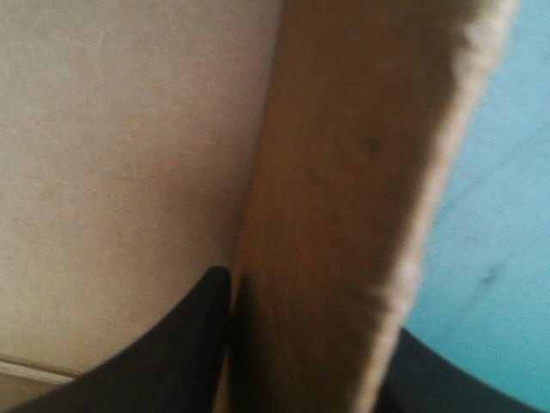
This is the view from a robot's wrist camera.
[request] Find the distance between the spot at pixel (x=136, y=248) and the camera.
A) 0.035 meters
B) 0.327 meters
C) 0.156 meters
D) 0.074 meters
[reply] C) 0.156 meters
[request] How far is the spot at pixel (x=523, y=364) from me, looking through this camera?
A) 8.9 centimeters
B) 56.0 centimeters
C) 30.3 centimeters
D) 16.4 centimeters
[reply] D) 16.4 centimeters
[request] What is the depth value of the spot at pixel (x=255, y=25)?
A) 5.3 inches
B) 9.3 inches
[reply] A) 5.3 inches
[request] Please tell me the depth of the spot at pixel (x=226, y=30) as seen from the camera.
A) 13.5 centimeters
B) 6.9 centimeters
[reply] A) 13.5 centimeters
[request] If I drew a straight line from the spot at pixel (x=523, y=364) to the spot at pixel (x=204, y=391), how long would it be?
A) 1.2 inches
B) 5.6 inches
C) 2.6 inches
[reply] B) 5.6 inches
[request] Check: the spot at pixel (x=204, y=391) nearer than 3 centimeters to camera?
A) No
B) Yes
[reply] A) No
